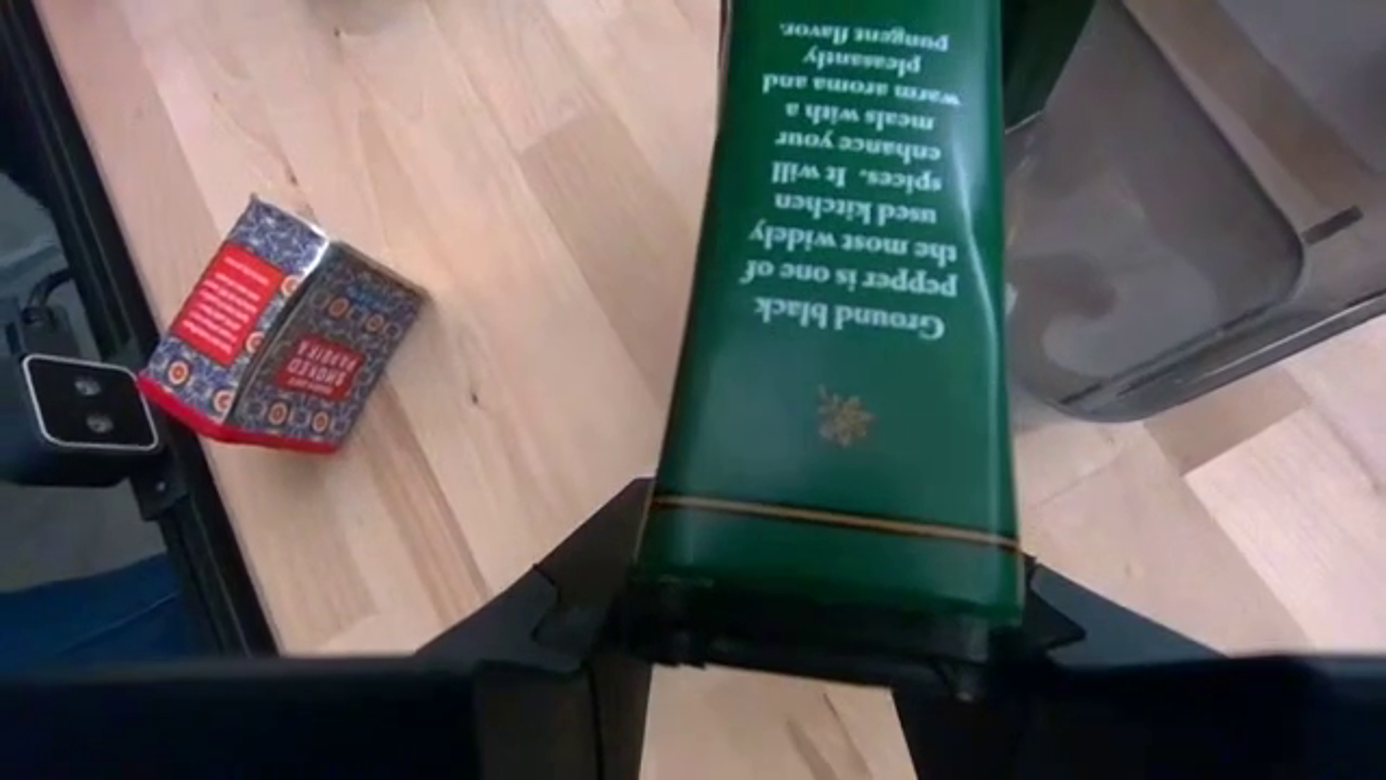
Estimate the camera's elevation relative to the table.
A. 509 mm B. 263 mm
B.
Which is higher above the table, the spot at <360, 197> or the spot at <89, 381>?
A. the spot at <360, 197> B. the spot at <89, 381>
B.
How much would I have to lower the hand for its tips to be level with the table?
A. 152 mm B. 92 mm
A.
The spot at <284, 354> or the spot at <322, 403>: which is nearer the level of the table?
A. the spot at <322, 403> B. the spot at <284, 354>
A.
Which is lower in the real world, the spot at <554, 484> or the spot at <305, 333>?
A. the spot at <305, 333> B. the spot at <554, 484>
B.
